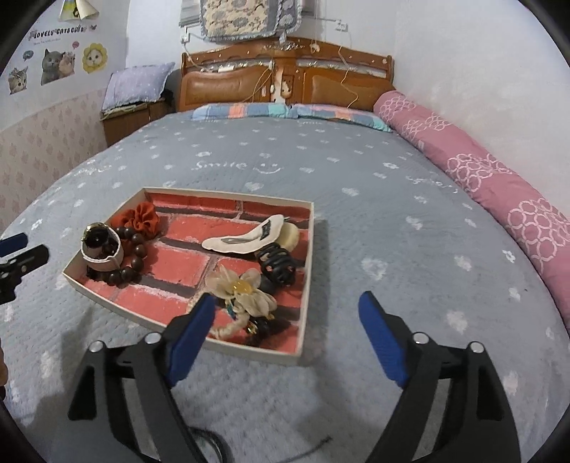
> In the actual world, the orange scrunchie at (141, 219) is how far from the white-strap watch at (102, 248)? (Unit: centimeters)
8.3
> In the actual world, the cream hair clip at (246, 239) is how far from the brick-pattern floor at (200, 264)? (Unit: centimeters)
6.9
> In the actual world, point (373, 116) is how far from point (434, 330)? (Unit: centimeters)
140.5
> In the actual world, point (287, 120) is how far from point (383, 410)? (Unit: centimeters)
126.3
> In the actual world, point (370, 214) is how far from point (232, 197)? (Unit: centimeters)
24.5
> Compute the depth of the white-strap watch at (102, 248) in camera coordinates. (Unit: centimeters)
23.8
> Check whether the distance from the camera to the brick-pattern floor at (200, 264) is below 40 centimeters. Yes or no?
yes
> the depth at the cream hair clip at (246, 239)? (Unit: centimeters)
28.5
